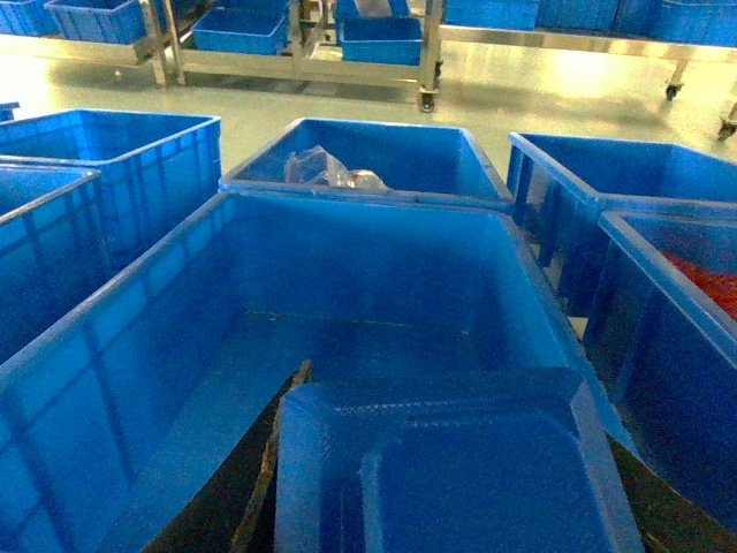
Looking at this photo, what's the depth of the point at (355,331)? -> 21.9 in
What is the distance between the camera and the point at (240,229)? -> 20.8 in
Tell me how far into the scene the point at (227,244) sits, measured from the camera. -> 20.0 in
